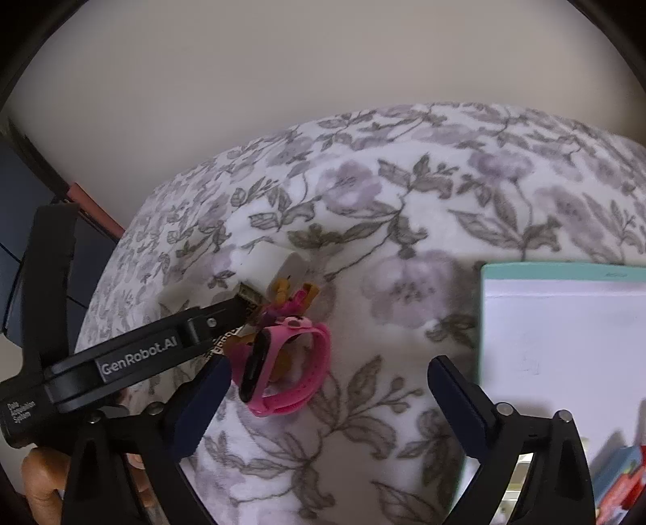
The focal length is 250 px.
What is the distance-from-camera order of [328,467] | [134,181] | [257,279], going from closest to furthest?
1. [328,467]
2. [257,279]
3. [134,181]

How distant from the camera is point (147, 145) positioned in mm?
489

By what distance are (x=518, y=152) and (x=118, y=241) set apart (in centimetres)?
175.6

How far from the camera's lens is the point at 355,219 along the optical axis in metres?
0.204

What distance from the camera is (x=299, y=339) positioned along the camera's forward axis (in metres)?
0.171

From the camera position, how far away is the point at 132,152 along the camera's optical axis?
51.5 cm

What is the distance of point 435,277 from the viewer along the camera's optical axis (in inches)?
6.09

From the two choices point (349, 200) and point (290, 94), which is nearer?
point (349, 200)

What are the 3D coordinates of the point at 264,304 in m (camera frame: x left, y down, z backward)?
(0.044, 0.014, -0.169)

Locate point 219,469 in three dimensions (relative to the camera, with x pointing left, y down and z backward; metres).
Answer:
(0.085, 0.146, -0.142)

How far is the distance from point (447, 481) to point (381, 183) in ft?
0.775

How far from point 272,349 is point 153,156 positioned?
2.469 feet

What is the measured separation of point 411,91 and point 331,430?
40.0cm

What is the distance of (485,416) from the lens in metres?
0.062

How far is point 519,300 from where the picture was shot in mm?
121

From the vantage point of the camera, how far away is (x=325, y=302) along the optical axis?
17.8cm

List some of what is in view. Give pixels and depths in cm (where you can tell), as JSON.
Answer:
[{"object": "open teal-rimmed box", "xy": [565, 343]}, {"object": "pink watch", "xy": [283, 368], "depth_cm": 15.3}]

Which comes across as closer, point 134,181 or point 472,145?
point 472,145
